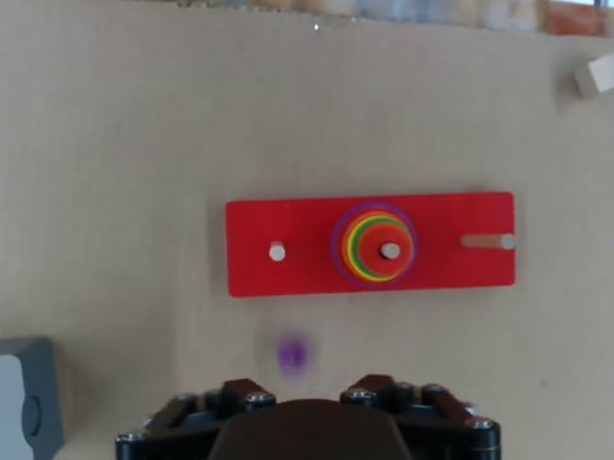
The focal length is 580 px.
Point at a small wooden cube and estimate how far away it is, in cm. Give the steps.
Location: (601, 77)
Opposite edges: (594, 61), (607, 90)
Apparent size = √((607 − 594)² + (90 − 61)²) = 32 px
Real size ≈ 1.9 cm
Depth = focal length × real size ÷ apparent size = 580 × 1.9 ÷ 32 = 34.4 cm
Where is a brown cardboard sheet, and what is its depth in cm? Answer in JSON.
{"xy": [90, 152], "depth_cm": 35.1}
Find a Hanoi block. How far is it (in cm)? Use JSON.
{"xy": [376, 265], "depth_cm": 31.1}
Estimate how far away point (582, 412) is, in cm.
38.2
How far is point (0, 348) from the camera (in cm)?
32.5
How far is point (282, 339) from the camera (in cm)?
36.5
